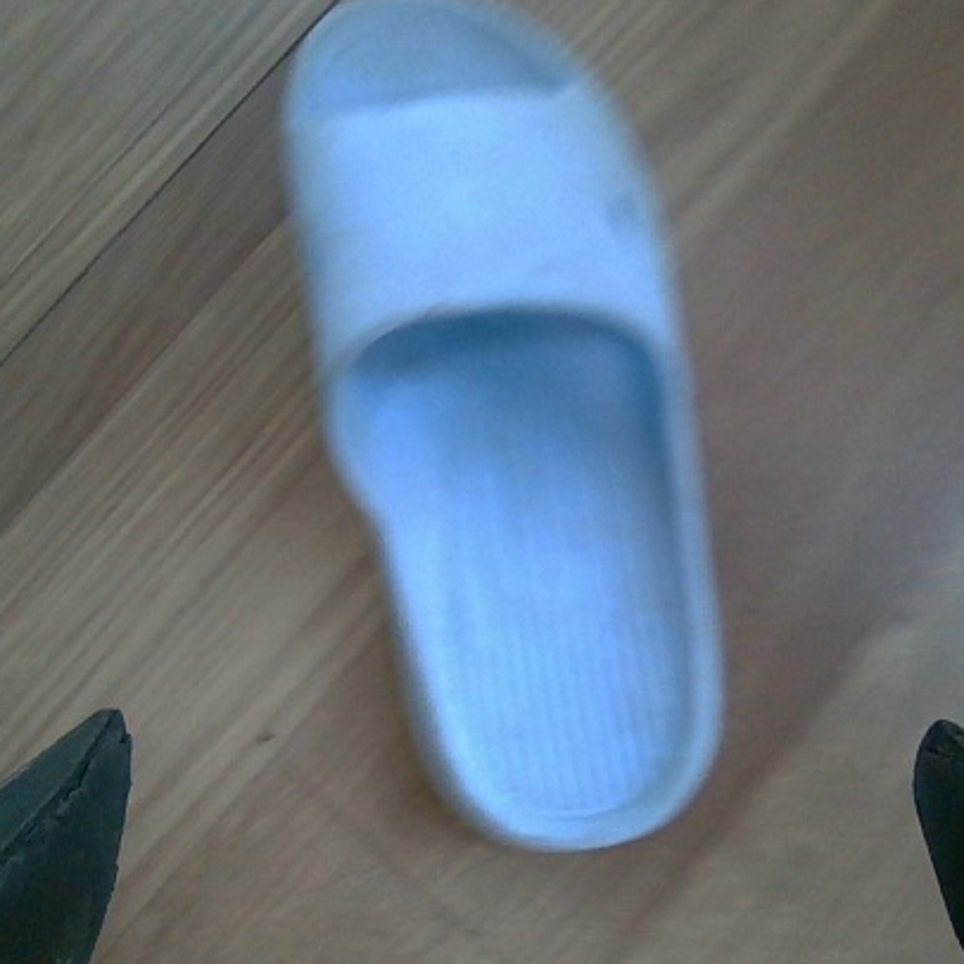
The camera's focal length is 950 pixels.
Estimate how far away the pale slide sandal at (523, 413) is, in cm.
24.7
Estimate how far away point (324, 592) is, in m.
0.261
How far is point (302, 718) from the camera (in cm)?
25.5
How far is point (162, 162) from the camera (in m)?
0.283
